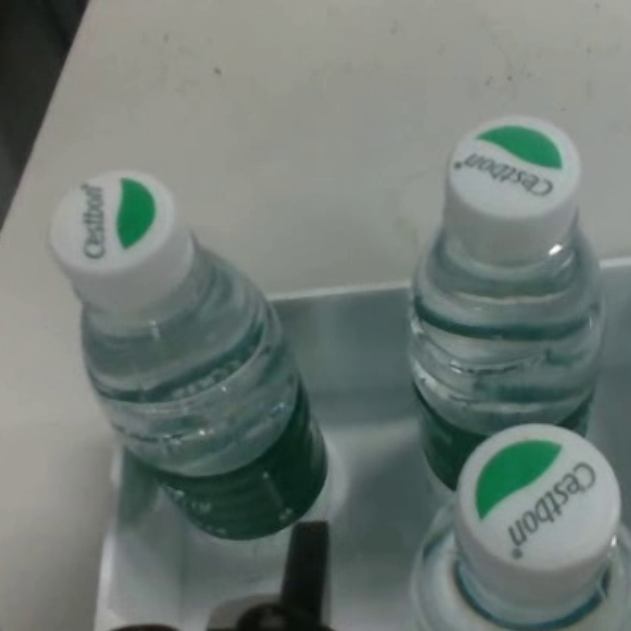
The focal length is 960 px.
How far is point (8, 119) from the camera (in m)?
0.84
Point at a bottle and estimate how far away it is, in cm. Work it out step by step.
Location: (506, 313)
Edges: (410, 311), (599, 287)
Span in pixels = √((599 - 410)² + (311 - 287)²) = 191 px
Real span ≈ 5.3 cm
Depth = focal length · real span / span in pixels = 960 · 5.3 / 191 = 26.6 cm
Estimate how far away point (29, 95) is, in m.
0.88
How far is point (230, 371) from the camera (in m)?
0.27
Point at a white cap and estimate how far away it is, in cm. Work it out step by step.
Location: (121, 244)
Edges: (89, 179), (151, 303)
Span in pixels = √((151 - 89)² + (303 - 179)²) = 139 px
Real span ≈ 3.4 cm
Depth = focal length · real span / span in pixels = 960 · 3.4 / 139 = 23.5 cm
